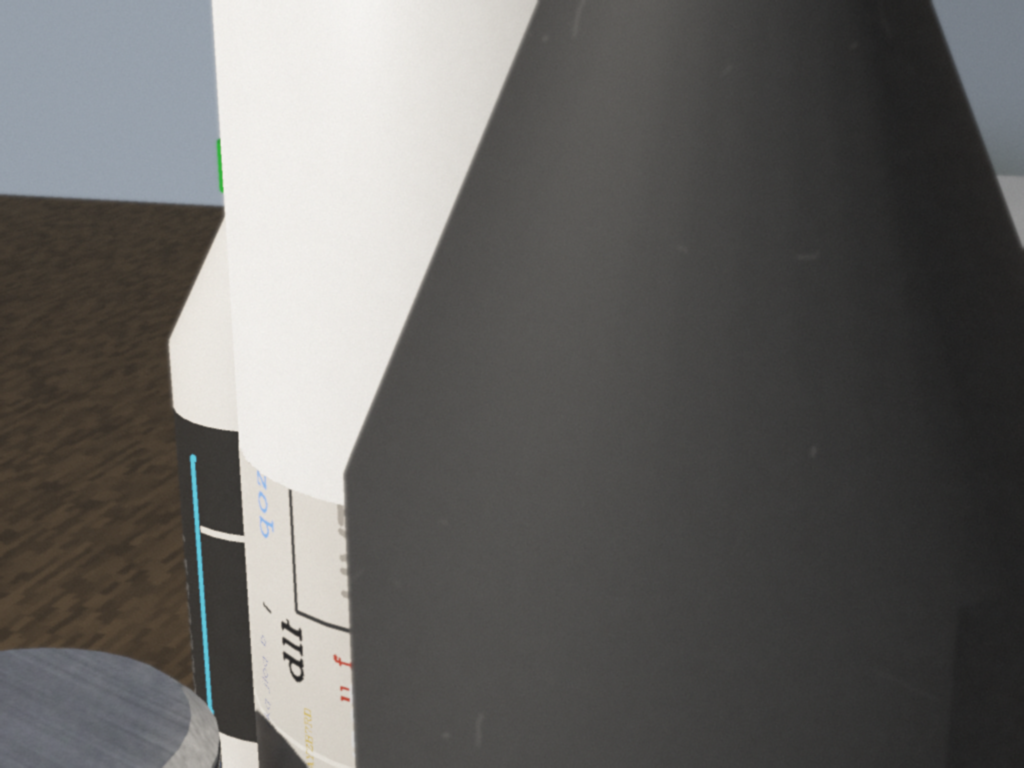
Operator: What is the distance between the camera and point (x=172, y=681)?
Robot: 0.26 m
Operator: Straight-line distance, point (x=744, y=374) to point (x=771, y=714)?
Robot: 0.03 m
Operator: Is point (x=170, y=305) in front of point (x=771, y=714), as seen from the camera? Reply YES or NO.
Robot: NO
